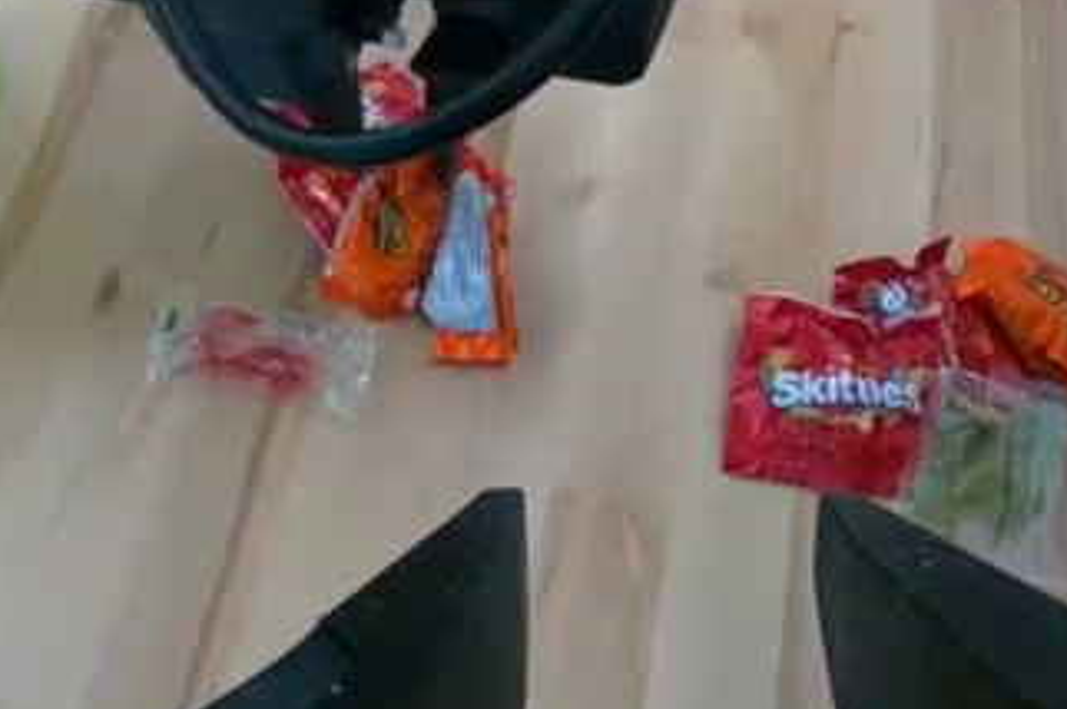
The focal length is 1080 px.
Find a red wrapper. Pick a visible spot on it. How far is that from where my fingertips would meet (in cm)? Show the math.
Where the fingertips would meet: at (679, 539), depth: about 11.0 cm
Red wrapper: at (830, 376), depth: about 39.5 cm
Ahead = object depth - fingertip depth = 39.5 - 11.0 = 28.5 cm
Right of the fingertips: about 8.2 cm
Down from the fingertips: about -1.0 cm
Straight-line distance = sqrt(ahead^2 + right^2 + down^2) = sqrt(28.5^2 + 8.2^2 + (-1.0)^2) = 29.7 cm
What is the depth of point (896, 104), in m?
0.478
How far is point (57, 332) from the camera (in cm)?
37.9
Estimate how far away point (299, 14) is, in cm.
26.3
